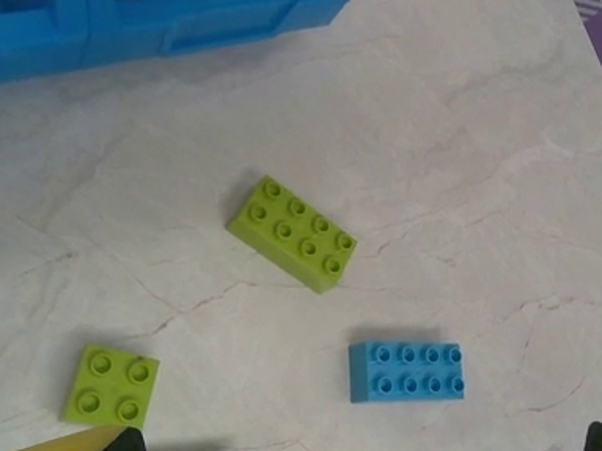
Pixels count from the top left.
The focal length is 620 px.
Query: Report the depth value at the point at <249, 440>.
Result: ~12 inches
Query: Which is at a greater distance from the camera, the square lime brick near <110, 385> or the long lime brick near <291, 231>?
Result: the long lime brick
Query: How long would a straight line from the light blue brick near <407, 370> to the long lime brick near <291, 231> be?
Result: ~4 inches
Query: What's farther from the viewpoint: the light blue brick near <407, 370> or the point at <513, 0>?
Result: the point at <513, 0>
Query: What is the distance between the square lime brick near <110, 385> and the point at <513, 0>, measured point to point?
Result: ~17 inches
